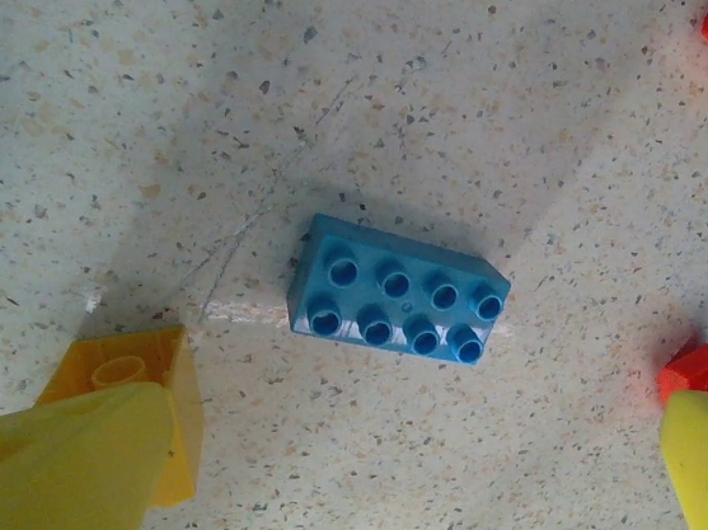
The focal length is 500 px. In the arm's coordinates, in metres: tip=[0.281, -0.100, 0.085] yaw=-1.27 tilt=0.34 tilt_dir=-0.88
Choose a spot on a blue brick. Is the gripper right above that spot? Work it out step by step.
Blue brick: at (371, 289)
Where the gripper would land: (354, 289)
Gap right in the image ≈ 0.005 m
Gap up in the image ≈ -0.001 m
Image right, in the arm's axes = (cos(yaw), sin(yaw)) = (cos(-1.27), sin(-1.27)) = (0.296, -0.955)
Image up, in the arm's axes = (-sin(yaw), cos(yaw)) = (0.955, 0.296)
Move = gap right × image right + gap up × image up = 0.005 × (0.296, -0.955) + (-0.001) × (0.955, 0.296) = (0.001, -0.005) m
New position = tip + move = (0.281, -0.100) + (0.001, -0.005) = (0.282, -0.105) m
Distance to move = √(0.001² + (-0.005)²) = 0.005 m
Lined up (within 0.02 m)? 0.005 < 0.02, so yes
